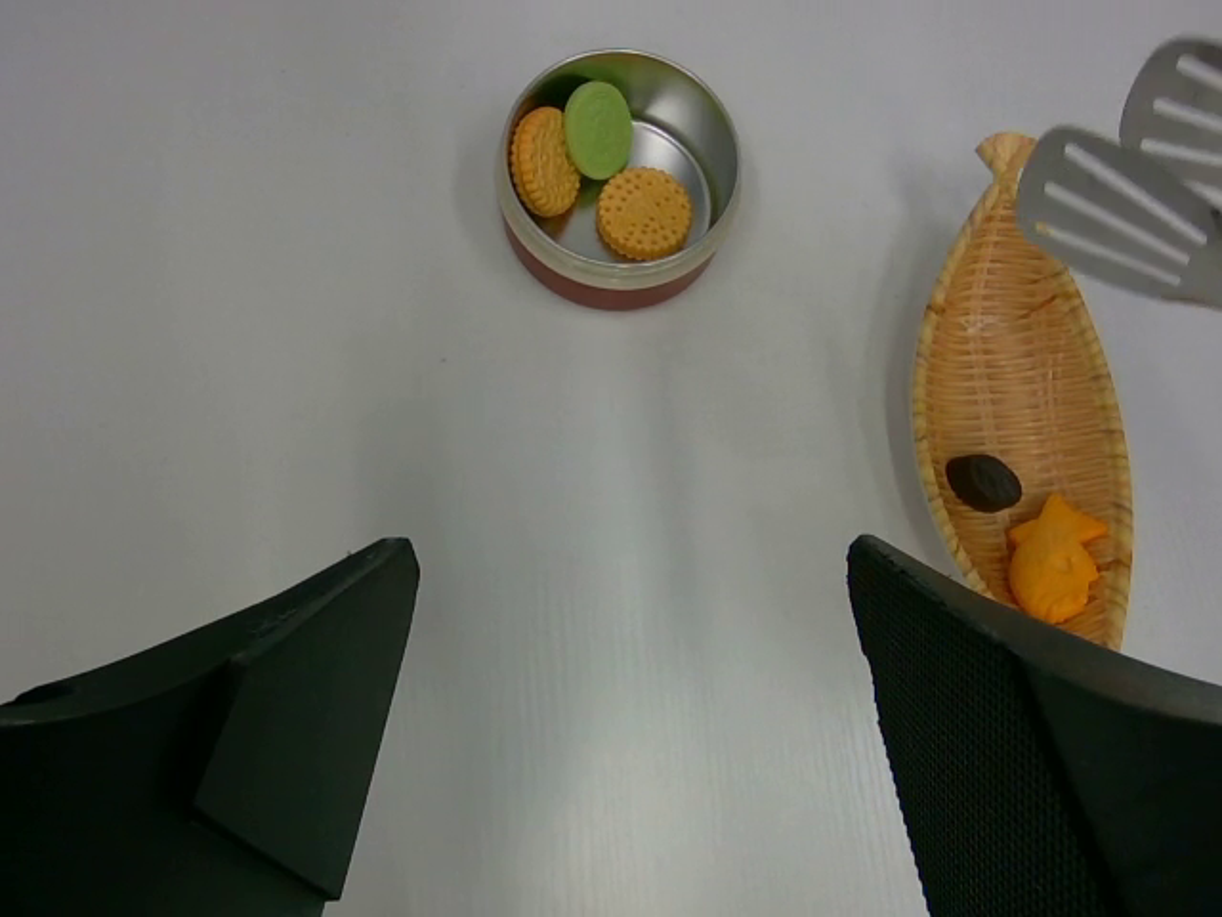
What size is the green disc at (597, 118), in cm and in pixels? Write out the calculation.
Real size ~ 4.4 cm
Endpoints: (597, 83), (597, 178)
Size in the image = 178 - 83 = 95 px
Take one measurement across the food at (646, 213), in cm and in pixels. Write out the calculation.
Real size ~ 4.8 cm
Endpoints: (596, 213), (692, 213)
Size in the image = 692 - 596 = 96 px
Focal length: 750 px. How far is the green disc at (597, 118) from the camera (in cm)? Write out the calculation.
Distance = focal length * real size / size in the image = 750 * 4.4 / 95 = 34.7 cm
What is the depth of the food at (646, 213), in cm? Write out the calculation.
Distance = focal length * real size / size in the image = 750 * 4.8 / 96 = 37.5 cm
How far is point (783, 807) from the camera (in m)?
0.344
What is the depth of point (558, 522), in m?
0.359
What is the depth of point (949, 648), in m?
0.101
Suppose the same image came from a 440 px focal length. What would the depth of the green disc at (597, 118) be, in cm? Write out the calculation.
Distance = focal length * real size / size in the image = 440 * 4.4 / 95 = 20.4 cm
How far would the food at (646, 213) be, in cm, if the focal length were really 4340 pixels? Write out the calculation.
Distance = focal length * real size / size in the image = 4340 * 4.8 / 96 = 217.0 cm
